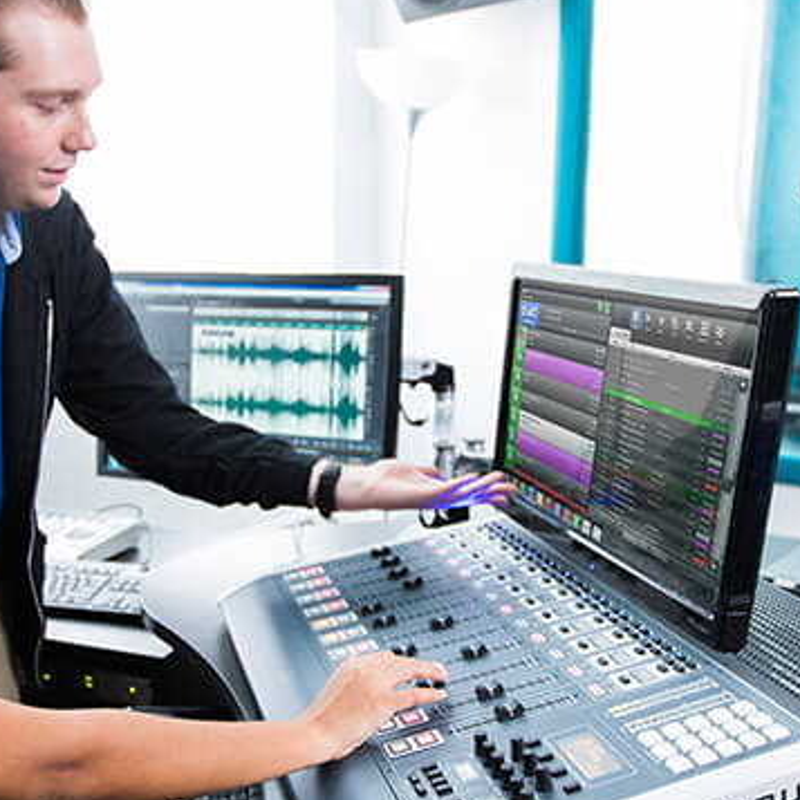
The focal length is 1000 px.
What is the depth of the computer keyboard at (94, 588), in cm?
172.4
